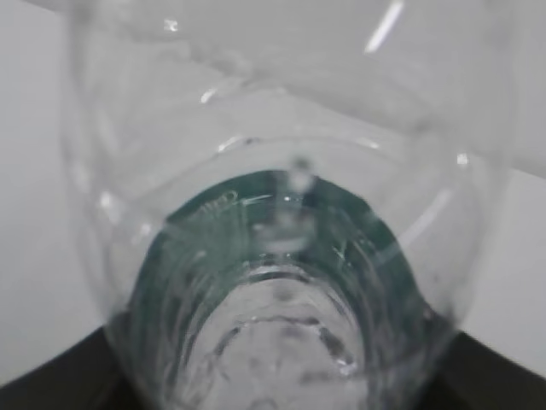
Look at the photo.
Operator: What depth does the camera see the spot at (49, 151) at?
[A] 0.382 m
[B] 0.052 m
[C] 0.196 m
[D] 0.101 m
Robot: A
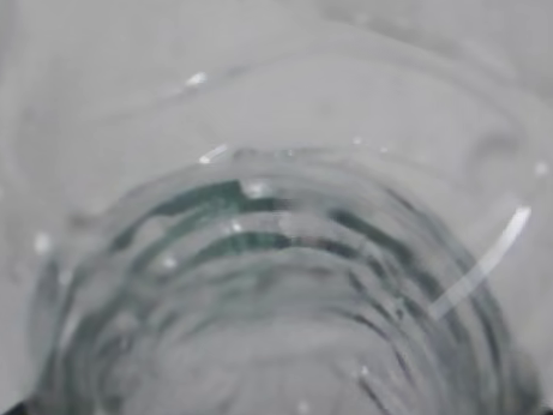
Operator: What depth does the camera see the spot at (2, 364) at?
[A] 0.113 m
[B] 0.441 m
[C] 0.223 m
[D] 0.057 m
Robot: C
